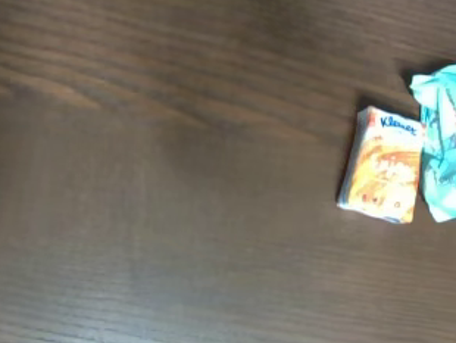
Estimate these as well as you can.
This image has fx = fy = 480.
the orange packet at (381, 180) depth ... 0.33 metres.
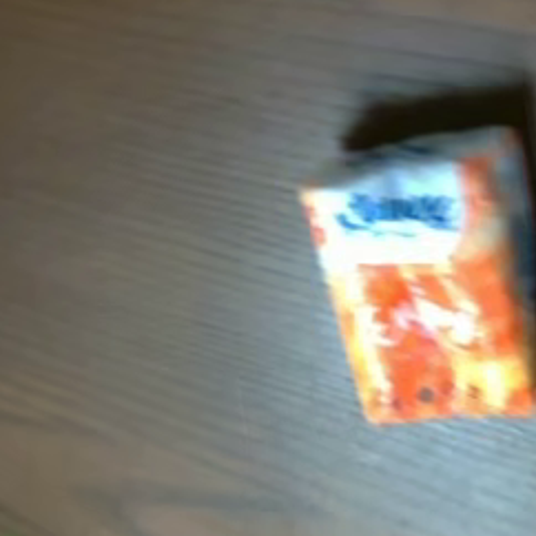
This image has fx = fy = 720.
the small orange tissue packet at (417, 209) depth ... 0.17 metres.
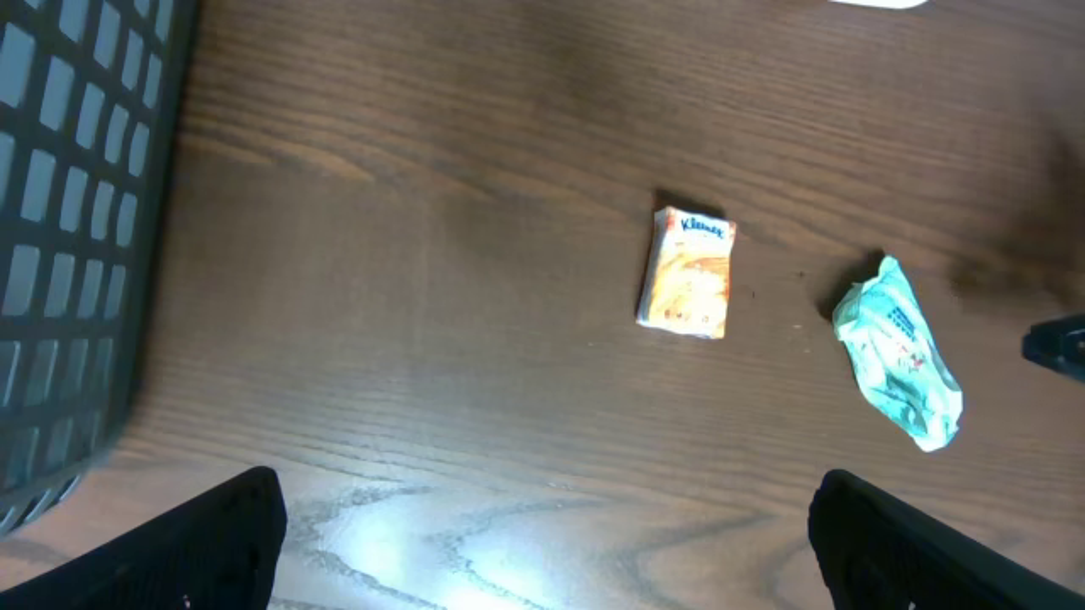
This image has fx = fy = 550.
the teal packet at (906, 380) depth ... 0.35 metres.
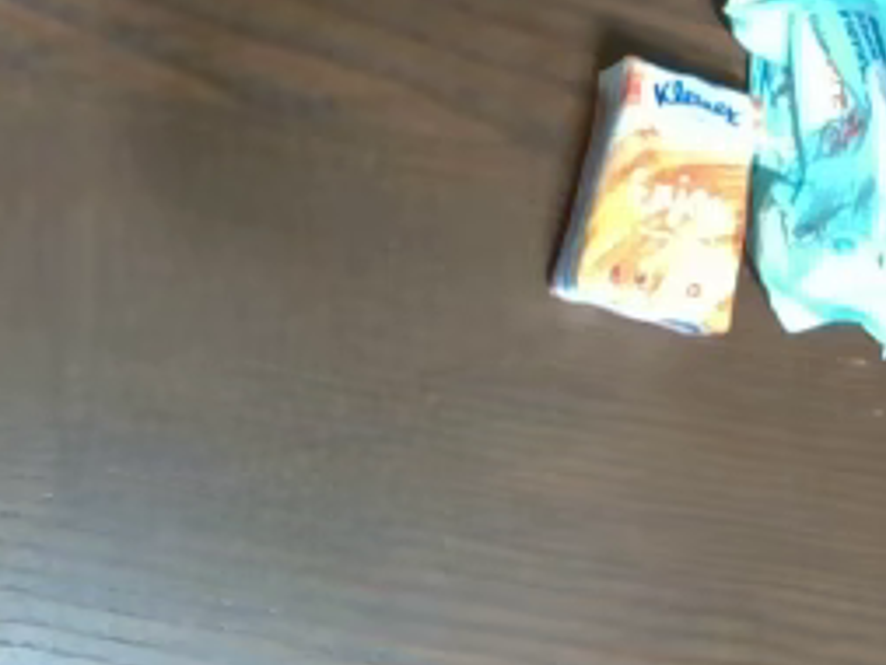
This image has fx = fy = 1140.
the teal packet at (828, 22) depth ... 0.34 metres.
